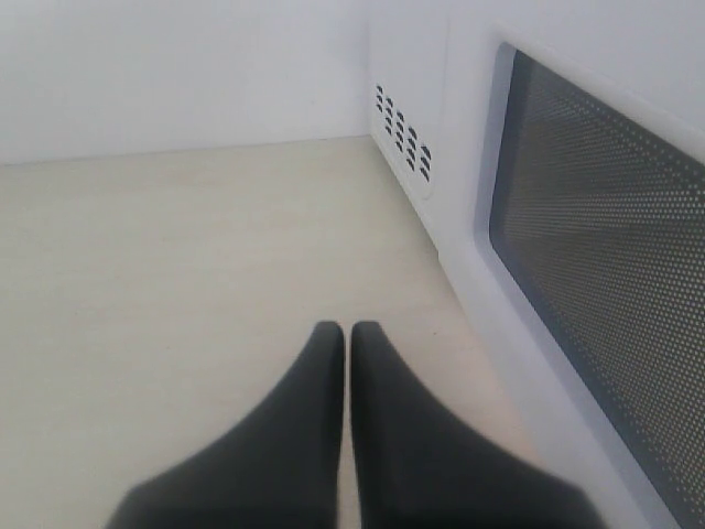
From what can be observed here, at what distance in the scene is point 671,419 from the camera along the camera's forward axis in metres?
0.211

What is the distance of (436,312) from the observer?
40.6cm

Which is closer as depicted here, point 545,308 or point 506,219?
point 545,308

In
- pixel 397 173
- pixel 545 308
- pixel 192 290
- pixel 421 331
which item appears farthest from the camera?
pixel 397 173

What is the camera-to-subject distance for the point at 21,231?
1.675ft

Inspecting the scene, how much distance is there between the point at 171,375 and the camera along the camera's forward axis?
0.359 meters

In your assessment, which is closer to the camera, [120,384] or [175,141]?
[120,384]

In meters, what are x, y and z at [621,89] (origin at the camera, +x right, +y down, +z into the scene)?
(0.100, -0.055, 0.202)

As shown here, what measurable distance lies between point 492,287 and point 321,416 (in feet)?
0.942

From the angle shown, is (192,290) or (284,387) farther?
(192,290)

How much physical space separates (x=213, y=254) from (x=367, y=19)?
314 mm

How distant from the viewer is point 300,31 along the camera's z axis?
59.4cm

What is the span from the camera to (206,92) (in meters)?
0.615

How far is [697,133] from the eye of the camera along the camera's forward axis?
17.0 centimetres

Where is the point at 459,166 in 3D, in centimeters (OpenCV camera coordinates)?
(7.6, -5.1, 37.8)

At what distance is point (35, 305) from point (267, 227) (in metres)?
0.196

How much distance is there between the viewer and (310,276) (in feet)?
1.461

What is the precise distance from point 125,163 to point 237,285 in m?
0.285

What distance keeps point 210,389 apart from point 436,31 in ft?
0.956

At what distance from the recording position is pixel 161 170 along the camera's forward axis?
0.614 metres

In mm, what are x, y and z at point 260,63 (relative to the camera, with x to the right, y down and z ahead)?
(-100, -196, 606)

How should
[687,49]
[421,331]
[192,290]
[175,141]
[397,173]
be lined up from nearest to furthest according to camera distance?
1. [687,49]
2. [421,331]
3. [192,290]
4. [397,173]
5. [175,141]

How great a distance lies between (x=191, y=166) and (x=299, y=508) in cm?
60.7
